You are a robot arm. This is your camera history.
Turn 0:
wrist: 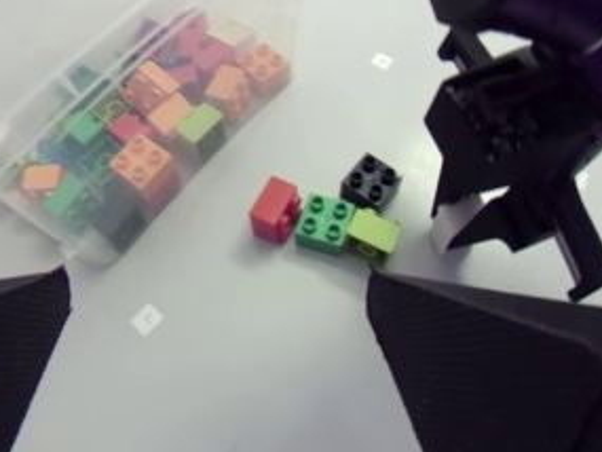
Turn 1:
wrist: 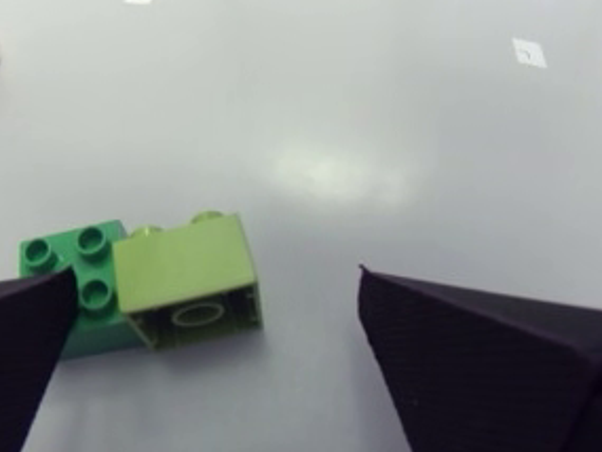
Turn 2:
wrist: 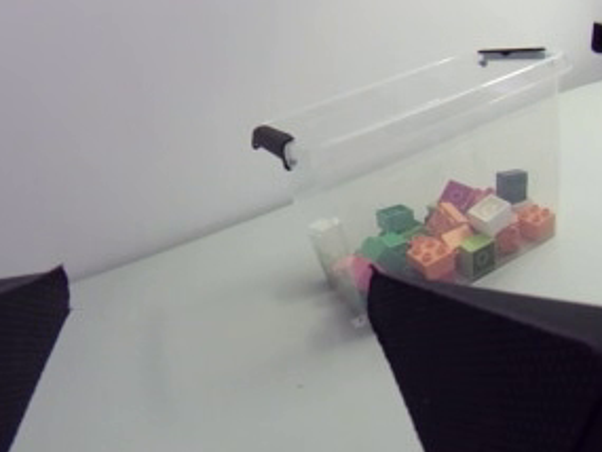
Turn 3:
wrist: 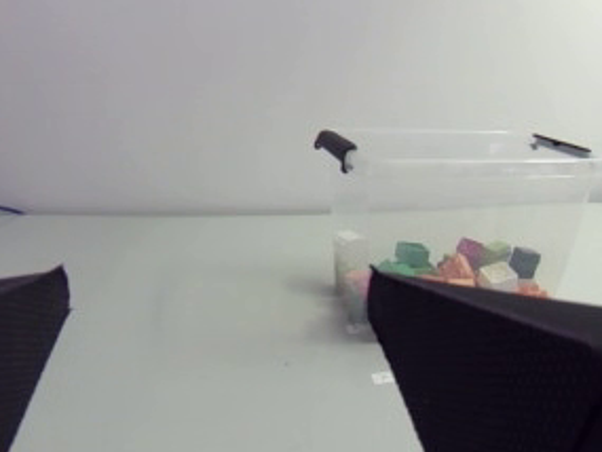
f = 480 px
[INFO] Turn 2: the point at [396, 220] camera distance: 36.4cm
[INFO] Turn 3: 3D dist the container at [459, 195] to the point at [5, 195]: 73.0cm
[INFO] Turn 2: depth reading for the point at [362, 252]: 36.6cm
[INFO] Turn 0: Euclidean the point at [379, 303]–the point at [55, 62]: 34.1cm
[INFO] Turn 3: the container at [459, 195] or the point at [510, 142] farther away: the point at [510, 142]
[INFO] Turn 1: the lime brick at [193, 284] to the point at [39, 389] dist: 3.9cm
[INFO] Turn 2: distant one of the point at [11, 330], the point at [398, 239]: the point at [398, 239]
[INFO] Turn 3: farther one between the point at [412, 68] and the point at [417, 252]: the point at [412, 68]
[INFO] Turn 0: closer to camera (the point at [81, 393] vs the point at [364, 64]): the point at [81, 393]
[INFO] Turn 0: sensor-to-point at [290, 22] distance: 31.9cm
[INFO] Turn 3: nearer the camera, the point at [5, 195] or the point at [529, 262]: the point at [529, 262]
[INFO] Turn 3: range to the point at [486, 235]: 41.6cm
